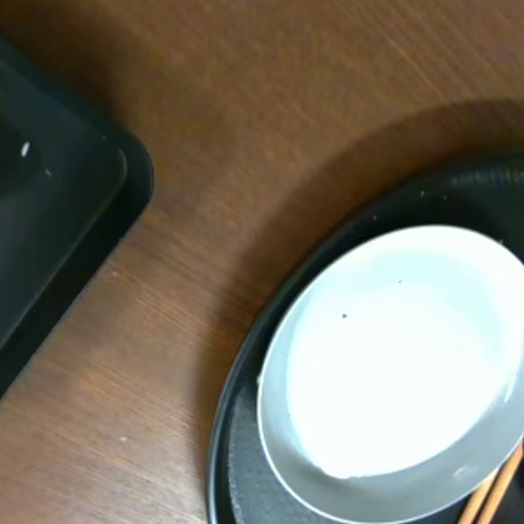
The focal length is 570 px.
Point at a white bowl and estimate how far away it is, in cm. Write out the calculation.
Pixel: (407, 362)
Edge pixels: (289, 490), (518, 261)
Size in pixels = √((518 − 289)² + (490 − 261)²) = 324 px
Physical size ≈ 18.9 cm
Distance from the camera = focal length × physical size / size in pixels = 570 × 18.9 / 324 = 33.2 cm
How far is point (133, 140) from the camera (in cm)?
27.1
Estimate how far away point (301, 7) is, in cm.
28.8
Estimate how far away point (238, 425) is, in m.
0.326
